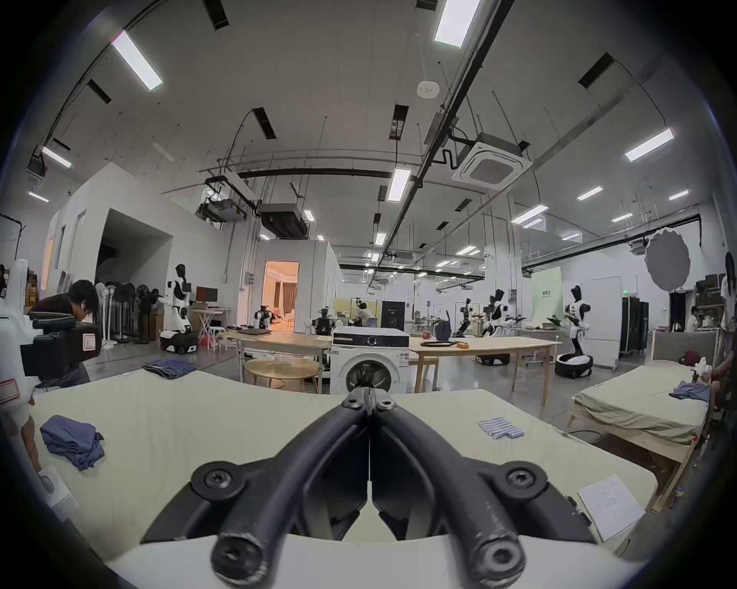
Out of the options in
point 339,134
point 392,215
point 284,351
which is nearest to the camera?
point 284,351

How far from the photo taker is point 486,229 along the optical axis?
661.4 centimetres

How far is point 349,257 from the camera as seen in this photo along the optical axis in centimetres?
954.6

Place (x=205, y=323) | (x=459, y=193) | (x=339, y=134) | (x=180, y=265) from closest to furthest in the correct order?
(x=180, y=265), (x=205, y=323), (x=339, y=134), (x=459, y=193)

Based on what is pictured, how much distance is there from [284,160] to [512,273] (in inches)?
309.32

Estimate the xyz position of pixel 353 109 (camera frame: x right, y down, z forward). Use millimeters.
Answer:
(-328, -4118, 3710)

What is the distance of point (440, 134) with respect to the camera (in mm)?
2624

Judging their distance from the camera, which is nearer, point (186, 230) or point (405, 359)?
point (405, 359)

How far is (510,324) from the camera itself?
3807 mm

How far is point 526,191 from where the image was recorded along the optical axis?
5649 millimetres

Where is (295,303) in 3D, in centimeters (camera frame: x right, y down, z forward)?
(-223.9, 27.1, 644.5)

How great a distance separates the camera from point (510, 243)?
6108 millimetres

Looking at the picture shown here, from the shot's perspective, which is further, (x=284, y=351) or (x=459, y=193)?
(x=459, y=193)

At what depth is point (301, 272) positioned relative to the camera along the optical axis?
652.3 centimetres

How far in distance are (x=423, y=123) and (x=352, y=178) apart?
321.4 centimetres

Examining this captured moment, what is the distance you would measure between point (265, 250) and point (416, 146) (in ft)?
17.843

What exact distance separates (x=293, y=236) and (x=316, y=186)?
2204mm

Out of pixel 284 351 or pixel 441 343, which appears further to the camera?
pixel 441 343

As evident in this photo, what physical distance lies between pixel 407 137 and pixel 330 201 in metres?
4.241

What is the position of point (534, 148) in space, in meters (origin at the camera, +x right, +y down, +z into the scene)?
(4.285, -3.792, 3.689)

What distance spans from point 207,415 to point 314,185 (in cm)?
778.4

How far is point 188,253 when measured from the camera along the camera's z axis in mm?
4131

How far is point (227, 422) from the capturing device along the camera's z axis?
1.982ft
